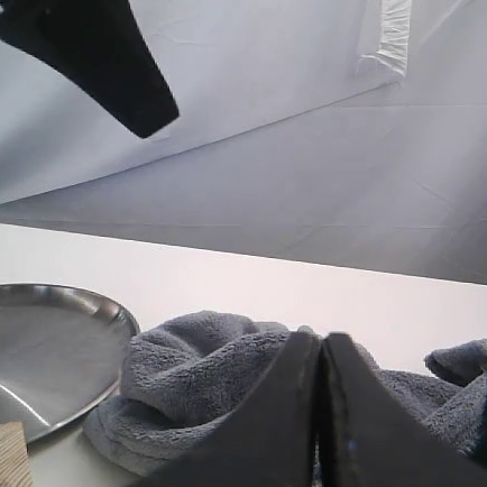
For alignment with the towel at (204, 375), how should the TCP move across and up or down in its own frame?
2.6 inches to the left and 4.8 inches down
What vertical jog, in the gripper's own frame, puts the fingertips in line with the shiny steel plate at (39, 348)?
7.1 inches down
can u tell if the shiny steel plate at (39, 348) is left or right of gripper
left
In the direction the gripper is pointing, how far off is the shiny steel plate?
approximately 13.0 inches
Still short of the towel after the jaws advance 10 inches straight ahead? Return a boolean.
false
